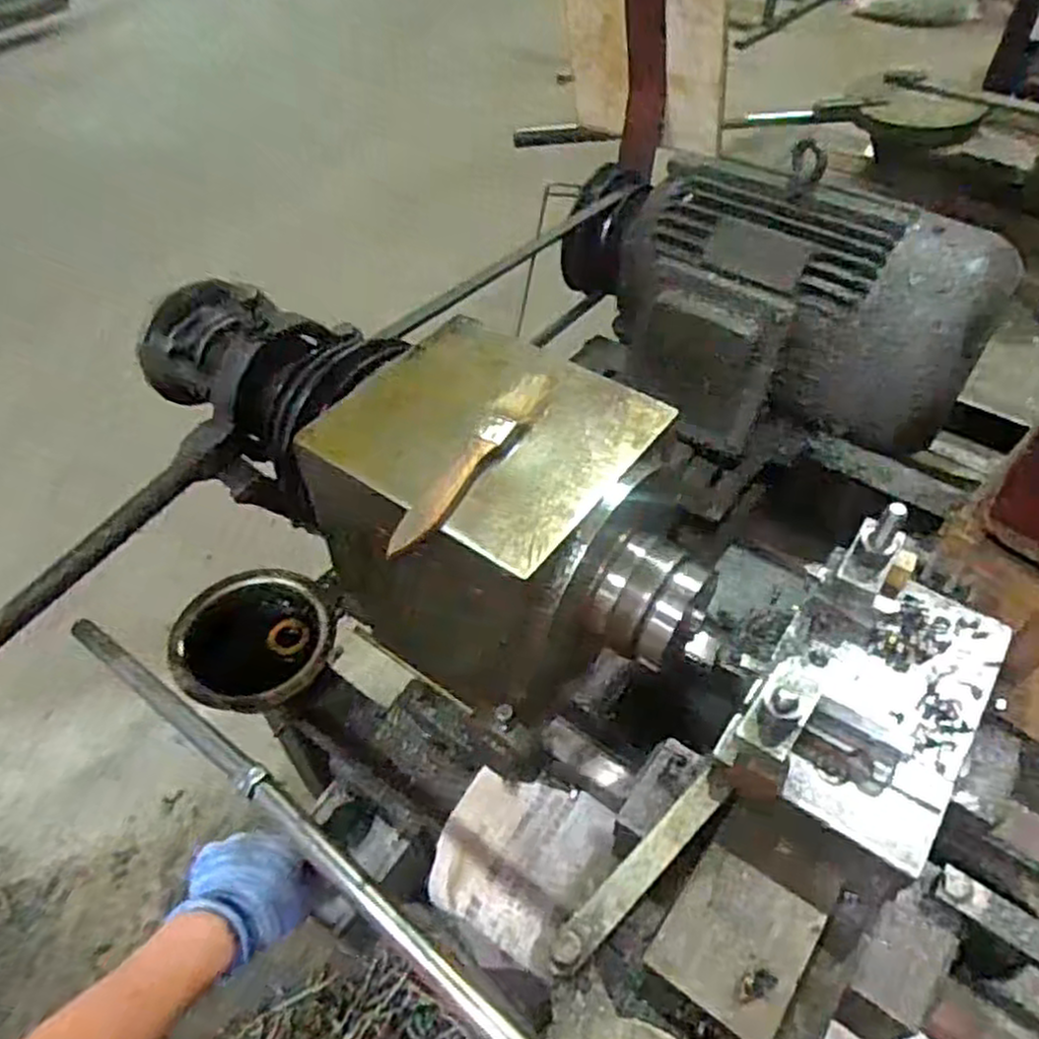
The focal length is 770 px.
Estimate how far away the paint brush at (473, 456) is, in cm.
42.8
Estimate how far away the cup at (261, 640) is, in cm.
65.2
